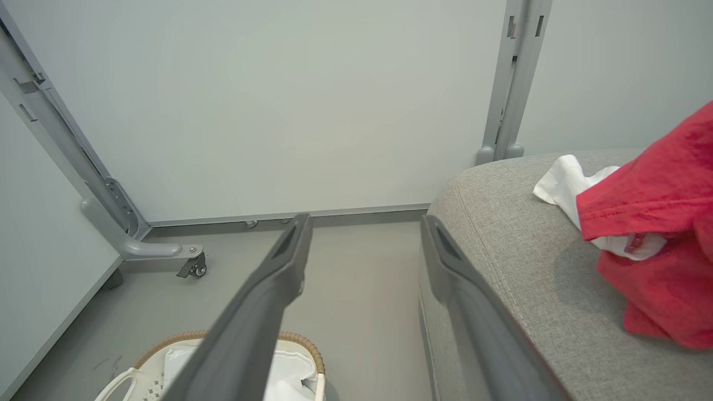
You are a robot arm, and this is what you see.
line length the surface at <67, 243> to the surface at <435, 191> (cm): 83.9
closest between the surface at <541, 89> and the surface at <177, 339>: surface at <177, 339>
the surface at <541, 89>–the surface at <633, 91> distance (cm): 20.0
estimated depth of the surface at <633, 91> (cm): 54.9
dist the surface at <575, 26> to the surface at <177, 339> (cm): 87.7
